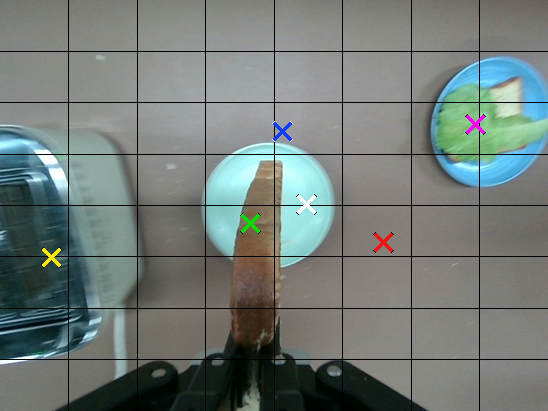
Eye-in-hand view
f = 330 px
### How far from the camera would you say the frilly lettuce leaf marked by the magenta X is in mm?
504

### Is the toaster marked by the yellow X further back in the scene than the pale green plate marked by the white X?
Nope

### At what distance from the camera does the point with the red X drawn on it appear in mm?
570

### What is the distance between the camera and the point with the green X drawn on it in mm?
131

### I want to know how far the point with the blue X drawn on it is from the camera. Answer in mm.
514

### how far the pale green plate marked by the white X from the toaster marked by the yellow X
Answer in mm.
345

